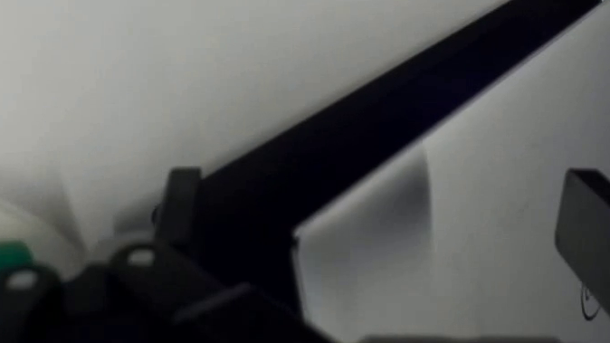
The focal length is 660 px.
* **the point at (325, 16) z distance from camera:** 0.262 m
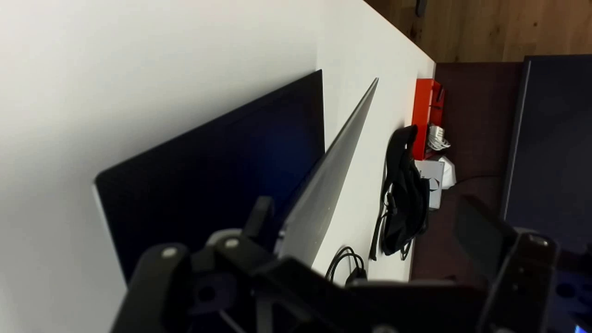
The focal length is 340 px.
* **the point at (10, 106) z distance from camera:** 0.170 m
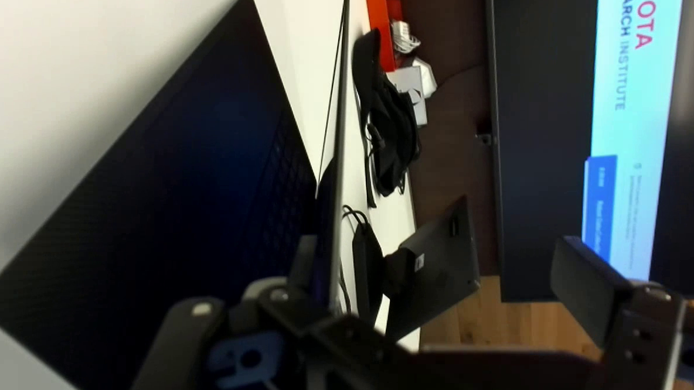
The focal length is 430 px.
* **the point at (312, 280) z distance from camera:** 0.130 m
